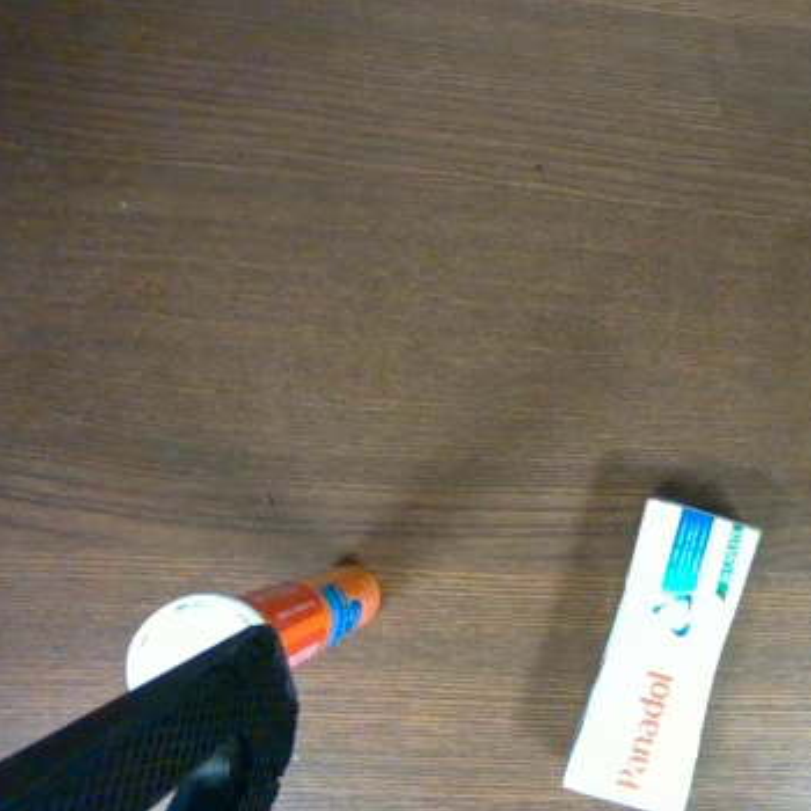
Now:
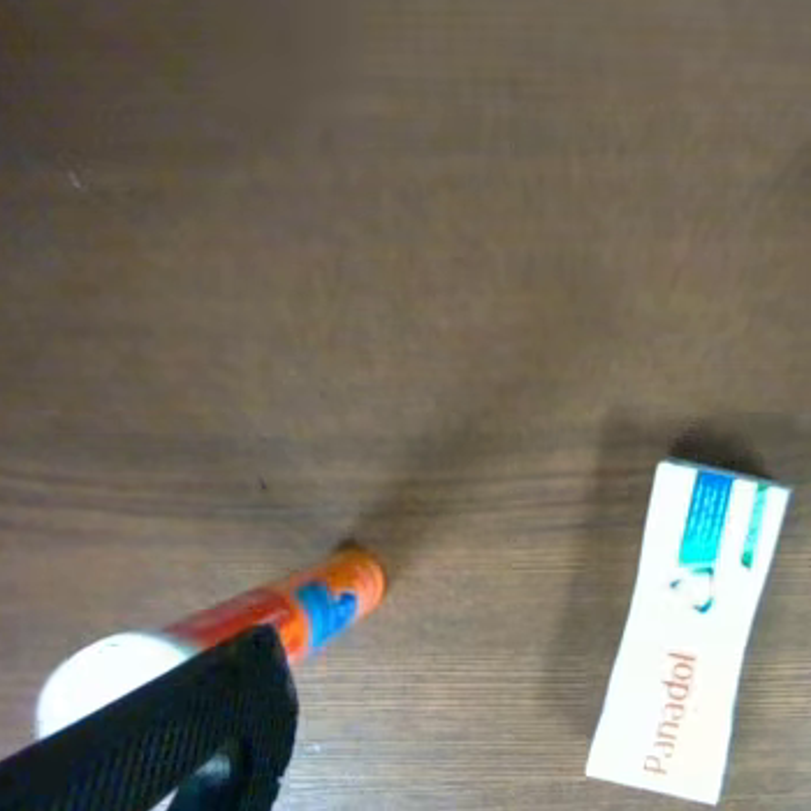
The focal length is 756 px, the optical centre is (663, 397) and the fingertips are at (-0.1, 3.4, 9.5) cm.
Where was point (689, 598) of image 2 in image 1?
[669, 623]
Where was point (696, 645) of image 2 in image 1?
[672, 667]
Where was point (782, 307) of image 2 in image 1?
[758, 374]
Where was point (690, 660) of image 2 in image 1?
[666, 680]
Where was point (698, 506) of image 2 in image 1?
[682, 539]
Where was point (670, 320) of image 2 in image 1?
[662, 378]
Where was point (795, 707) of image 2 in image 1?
[754, 735]
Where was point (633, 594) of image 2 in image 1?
[614, 621]
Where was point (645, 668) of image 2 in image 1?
[625, 686]
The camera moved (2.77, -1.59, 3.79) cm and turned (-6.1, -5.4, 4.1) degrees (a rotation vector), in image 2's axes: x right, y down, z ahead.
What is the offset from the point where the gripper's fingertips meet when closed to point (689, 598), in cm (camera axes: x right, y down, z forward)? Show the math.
In image 1: (669, 623)
Lens distortion: small
Without the rotation = (669, 623) rotated by (6.1, 5.4, -4.1) degrees = (752, 535)
Parallax in x = 752 − 689 = 63 px
Pixels from centre = 752 − 663 = 89 px
Depth = (focal length × move right − pixels from centre × move ahead) ÷ parallax = (756 × 2.77 − 89 × 3.79) ÷ 63 = (2094.12 − 337.31) ÷ 63 = 1756.81 ÷ 63 = 27.9 cm
Right of the camera = (x − centre x) × depth ÷ focal length = (689 − 663) × 27.9 ÷ 756 = 1.0 cm
Down from the camera = (y − centre y) × depth ÷ focal length = (598 − 397) × 27.9 ÷ 756 = 7.4 cm
From the fingertips = (right, down, depth) − fingertips = (1.0, 7.4, 27.9) − (-0.1, 3.4, 9.5) = (1.1, 4.0, 18.4) cm
Between the fingers? no
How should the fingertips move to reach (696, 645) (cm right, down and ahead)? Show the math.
In image 1: (672, 667)
Lens distortion: small
Without the rotation = (672, 667) rotated by (6.1, 5.4, -4.1) degrees = (758, 577)
Parallax in y = 577 − 645 = -68 px
Pixels from centre = 577 − 397 = 180 px
Depth = (focal length × move down − pixels from centre × move ahead) ÷ parallax = (756 × (-1.59) − 180 × 3.79) ÷ (-68) = (-1202.04 − 682.2) ÷ (-68) = -1884.24 ÷ (-68) = 27.7 cm
Right of the camera = (x − centre x) × depth ÷ focal length = (696 − 663) × 27.7 ÷ 756 = 1.2 cm
Down from the camera = (y − centre y) × depth ÷ focal length = (645 − 397) × 27.7 ÷ 756 = 9.1 cm
From the fingertips = (right, down, depth) − fingertips = (1.2, 9.1, 27.7) − (-0.1, 3.4, 9.5) = (1.3, 5.7, 18.2) cm
Between the fingers? no
